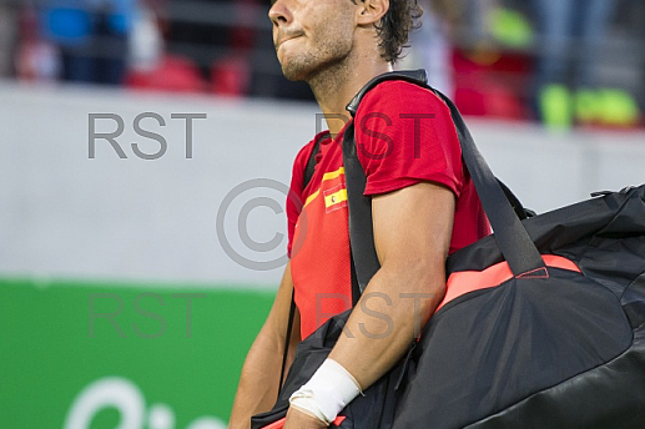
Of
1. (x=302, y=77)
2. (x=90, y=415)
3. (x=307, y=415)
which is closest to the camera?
(x=307, y=415)

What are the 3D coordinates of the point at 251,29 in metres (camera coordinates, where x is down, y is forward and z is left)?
(-1.41, 18.44, 0.54)

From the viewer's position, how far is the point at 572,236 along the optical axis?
16.9 ft

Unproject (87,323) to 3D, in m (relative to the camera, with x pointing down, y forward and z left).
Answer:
(0.61, 13.50, 1.31)

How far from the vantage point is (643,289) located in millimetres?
4963

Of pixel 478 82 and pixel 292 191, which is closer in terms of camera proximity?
pixel 292 191

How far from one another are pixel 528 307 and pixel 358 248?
0.57 meters

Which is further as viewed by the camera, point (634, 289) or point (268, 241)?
point (268, 241)

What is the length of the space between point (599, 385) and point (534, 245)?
1.57 feet

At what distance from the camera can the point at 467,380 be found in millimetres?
4812

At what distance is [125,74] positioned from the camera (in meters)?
17.9

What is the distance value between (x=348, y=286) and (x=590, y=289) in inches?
37.1

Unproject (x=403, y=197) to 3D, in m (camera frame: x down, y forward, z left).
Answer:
(-0.04, 5.21, -0.17)

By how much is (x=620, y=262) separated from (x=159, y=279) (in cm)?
1198

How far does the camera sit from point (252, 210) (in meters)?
17.1

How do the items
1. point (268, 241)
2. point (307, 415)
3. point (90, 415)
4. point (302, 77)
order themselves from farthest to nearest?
point (268, 241)
point (90, 415)
point (302, 77)
point (307, 415)

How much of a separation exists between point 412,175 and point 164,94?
1234 cm

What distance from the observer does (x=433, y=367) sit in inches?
193

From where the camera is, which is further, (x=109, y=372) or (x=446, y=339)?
(x=109, y=372)

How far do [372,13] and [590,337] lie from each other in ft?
4.97

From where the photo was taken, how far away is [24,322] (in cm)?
1341

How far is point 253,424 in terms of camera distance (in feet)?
17.1

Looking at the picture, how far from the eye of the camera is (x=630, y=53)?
19168mm
